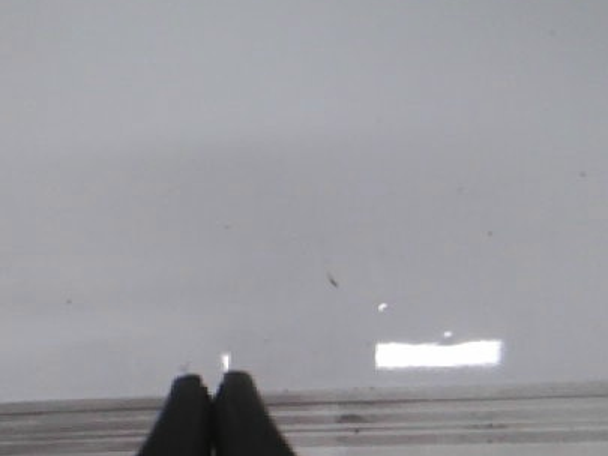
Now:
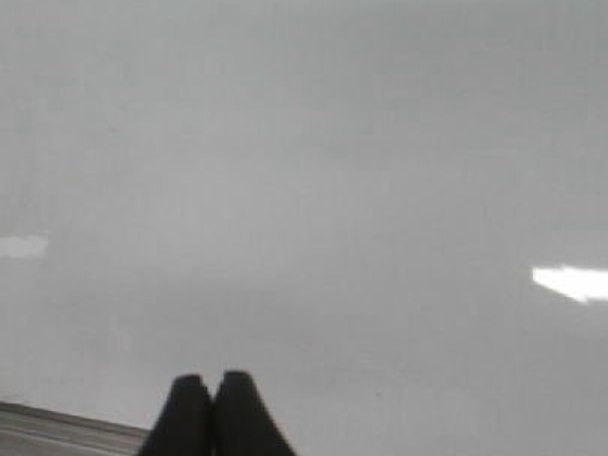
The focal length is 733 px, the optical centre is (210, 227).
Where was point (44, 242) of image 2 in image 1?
out of view
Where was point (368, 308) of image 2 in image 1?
[61, 216]
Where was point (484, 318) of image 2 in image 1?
[181, 204]
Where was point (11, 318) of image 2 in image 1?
out of view
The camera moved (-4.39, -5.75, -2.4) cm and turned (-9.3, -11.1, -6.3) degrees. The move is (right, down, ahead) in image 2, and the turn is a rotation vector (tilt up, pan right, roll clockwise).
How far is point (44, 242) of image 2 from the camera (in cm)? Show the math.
Match in image 1: out of view, so can't triangulate
Estimated depth ≈ 23.4 cm
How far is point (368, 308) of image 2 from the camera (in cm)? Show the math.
Match in image 1: (61, 216)
Lens distortion: small
Corrected for the turn = (61, 216) rotated by (9.3, 11.1, 6.3) degrees = (212, 88)
Disparity in y = 88 - 308 = -220 px
Pixels from centre = 88 - 227 = -139 px
Depth = (focal length · move down - pixels from centre · move ahead) / disparity = (733 · (-5.75) - (-139) · (-2.4)) / (-220) = (-4214.75 - 333.6) / (-220) = -4548.35 / (-220) = 20.7 cm
